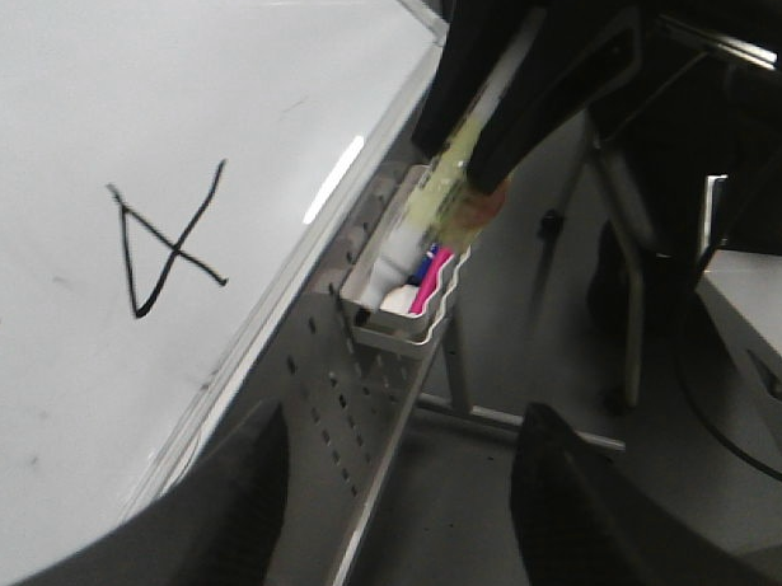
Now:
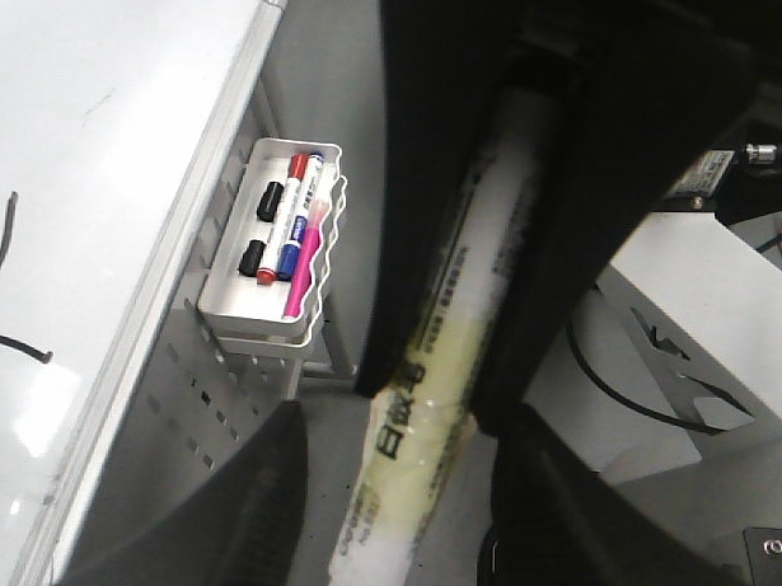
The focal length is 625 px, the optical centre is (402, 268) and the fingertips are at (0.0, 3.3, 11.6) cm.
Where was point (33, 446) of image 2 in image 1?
[202, 346]
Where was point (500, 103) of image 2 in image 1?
[524, 16]
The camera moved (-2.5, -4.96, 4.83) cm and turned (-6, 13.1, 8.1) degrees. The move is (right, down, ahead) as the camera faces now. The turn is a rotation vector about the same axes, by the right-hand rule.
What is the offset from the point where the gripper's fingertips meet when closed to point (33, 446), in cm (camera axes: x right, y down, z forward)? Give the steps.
Match in image 1: (202, 346)
Lens distortion: small
With the camera's turn undone = (202, 346) rotated by (6, -13.1, -8.1) degrees = (43, 326)
Parallax in y = 326 - 446 = -120 px
Pixels from centre = 326 - 268 = 58 px
Depth = (focal length * move down - pixels from centre * move ahead) / parallax = (625 * (-4.96) - 58 * 4.83) / (-120) = (-3100 - 280.14) / (-120) = -3380.14 / (-120) = 28.2 cm
Right of the camera ≈ -16.4 cm
Down from the camera ≈ 8.0 cm
From the fingertips = (right, down, depth) - fingertips = (-16.4, 8.0, 28.2) - (0.0, 3.3, 11.6) = (-16.4, 4.7, 16.6) cm
If I closed now, would that point be between the fingertips? no
